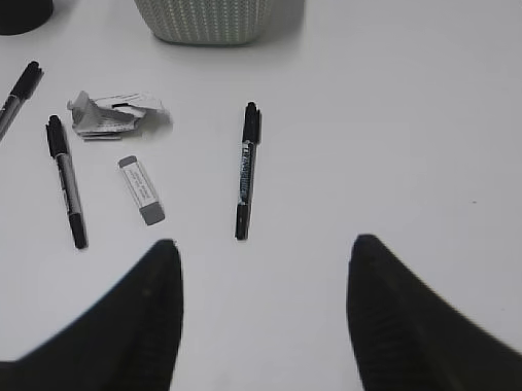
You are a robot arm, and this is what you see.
Measured at the fingertips, my distance to the black pen located at (253, 116) is 33.2 centimeters.
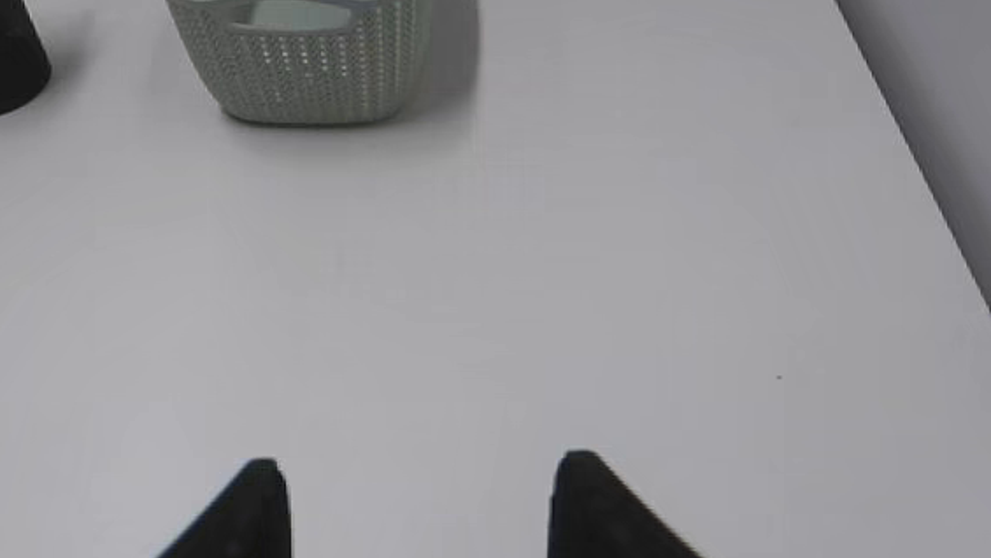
Measured at the fingertips, my distance to the basket located at (299, 39) is 39.0 centimeters.
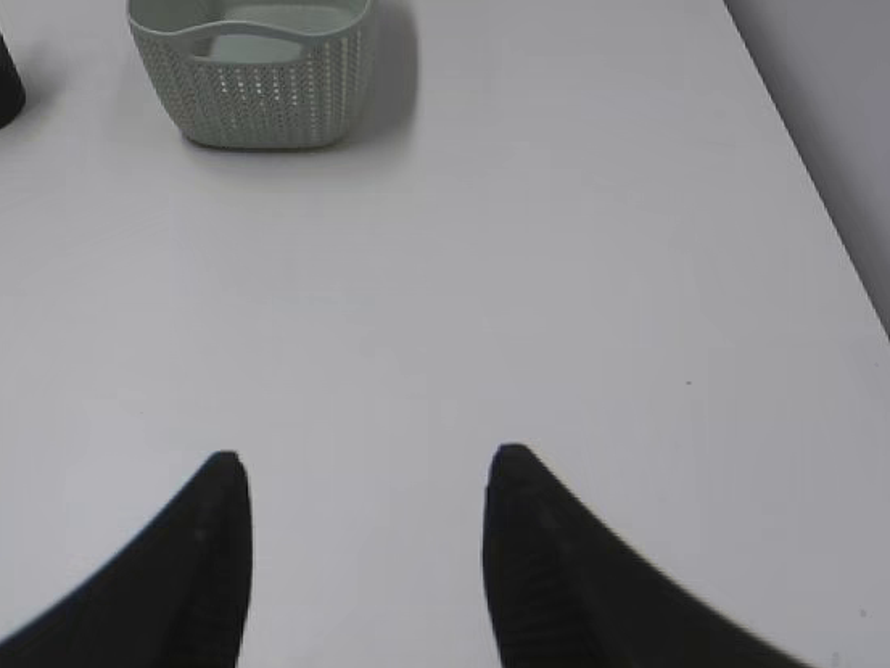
Measured at the fingertips, my distance to the basket located at (251, 66) is 38.8 centimeters.
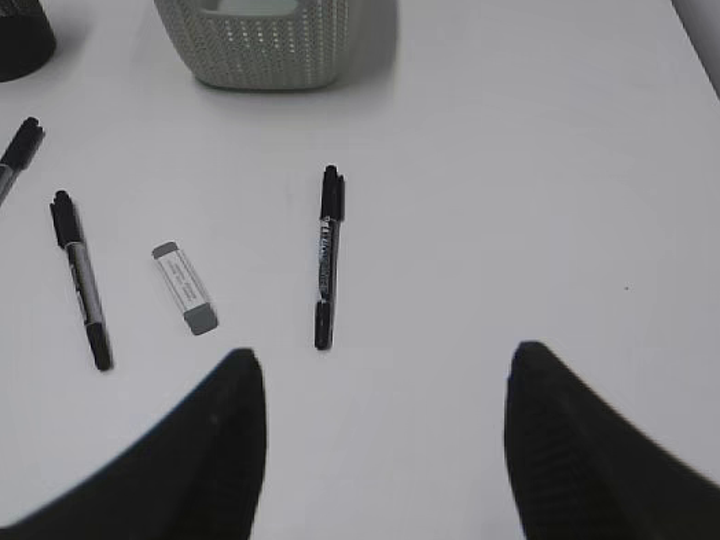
Measured at the fingertips, my distance to the basket located at (253, 19) is 38.9 centimeters.
